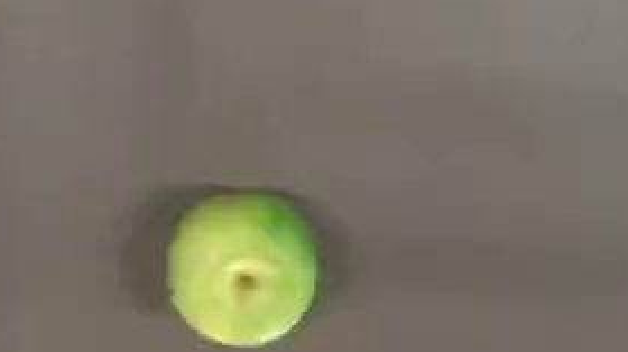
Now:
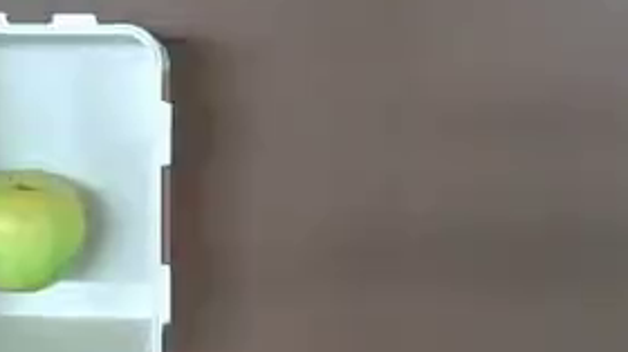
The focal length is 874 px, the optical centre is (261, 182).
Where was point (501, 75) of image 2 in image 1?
[293, 70]
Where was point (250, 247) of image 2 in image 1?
out of view
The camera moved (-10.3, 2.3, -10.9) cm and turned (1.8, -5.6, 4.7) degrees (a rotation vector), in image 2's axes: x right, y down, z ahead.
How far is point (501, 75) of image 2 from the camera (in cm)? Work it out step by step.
Match in image 1: (293, 70)
Lens distortion: small
With the camera's turn undone = (293, 70) rotated by (-1.8, 5.6, -4.7) degrees = (371, 91)
Shift in x = 371 - 501 = -130 px
Pixels from centre = 371 - 261 = 110 px
Depth = (focal length * move right - pixels from centre * move ahead) / shift = (874 * (-10.3) - 110 * (-10.9)) / (-130) = (-9002.2 - (-1199)) / (-130) = -7803.2 / (-130) = 60.0 cm
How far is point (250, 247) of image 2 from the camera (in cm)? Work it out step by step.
Match in image 1: out of view, so can't triangulate
Estimated depth ≈ 61.6 cm
